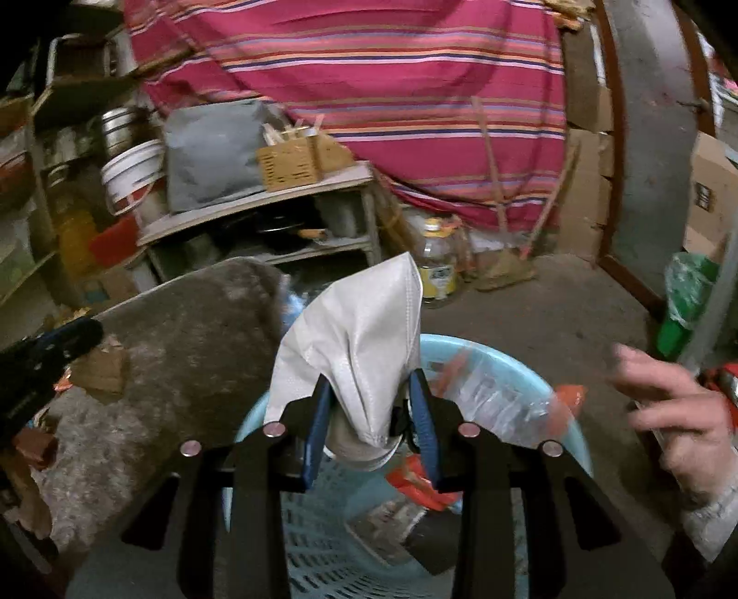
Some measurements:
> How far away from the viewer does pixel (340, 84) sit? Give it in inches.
It's about 32.0 in away.
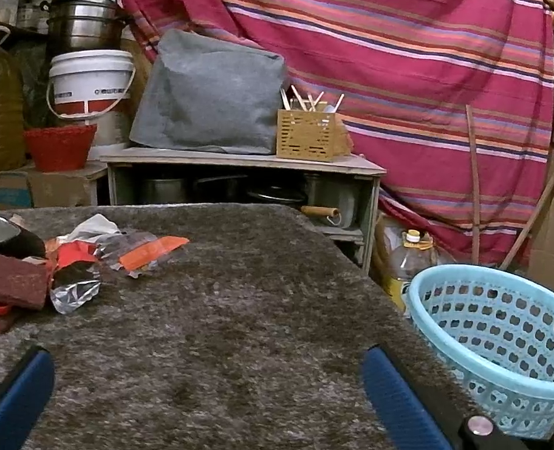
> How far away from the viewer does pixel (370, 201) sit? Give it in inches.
It's about 39.8 in away.
